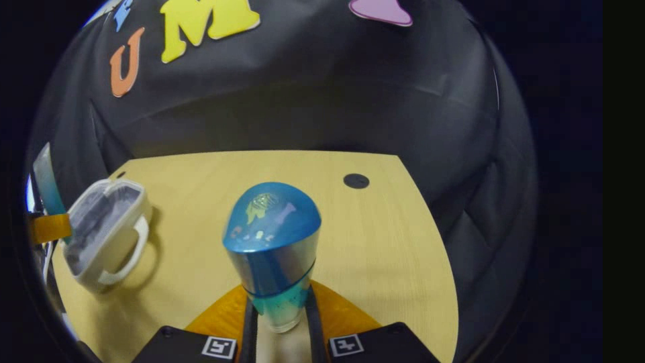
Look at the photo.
In this picture, how far from the camera is the point at (282, 352), in cm?
Roughly 16.3 cm

Out of the point at (277, 245) and the point at (332, 315), which is closer in?
The point at (277, 245)

How much further away from here is the point at (188, 107) than the point at (384, 239), in cm?
Roughly 24.6 cm

Could you tell me how far apart the point at (282, 352) and the point at (188, 107) really are, in cm?
Roughly 73.7 cm

So how far away from us is the point at (356, 93) in this picture, in cm?
Roughly 53.6 cm

